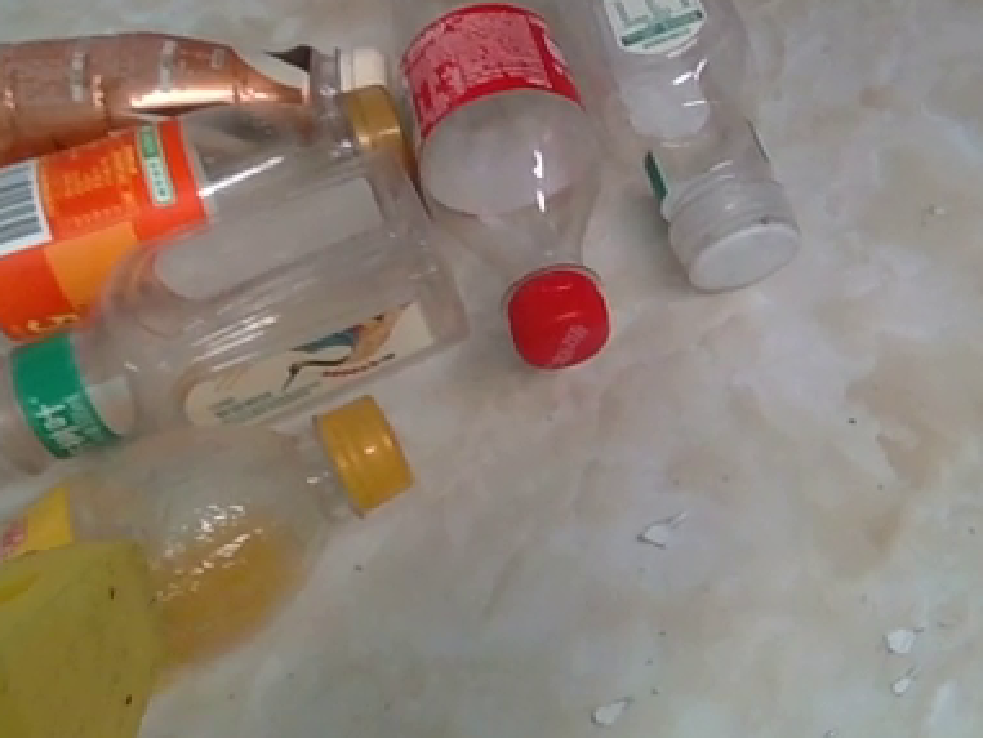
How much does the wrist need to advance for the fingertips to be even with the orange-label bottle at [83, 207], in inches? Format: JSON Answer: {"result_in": 8.9}
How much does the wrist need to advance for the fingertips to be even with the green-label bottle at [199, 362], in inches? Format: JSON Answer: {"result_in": 7.4}
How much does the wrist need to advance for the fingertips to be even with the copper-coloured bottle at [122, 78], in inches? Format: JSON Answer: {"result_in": 11.3}
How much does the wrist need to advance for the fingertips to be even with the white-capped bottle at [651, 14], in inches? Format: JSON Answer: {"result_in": 11.0}
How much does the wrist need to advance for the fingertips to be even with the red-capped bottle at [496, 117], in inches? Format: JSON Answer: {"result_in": 9.6}
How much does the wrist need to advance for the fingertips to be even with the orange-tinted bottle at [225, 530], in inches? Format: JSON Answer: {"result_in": 5.4}
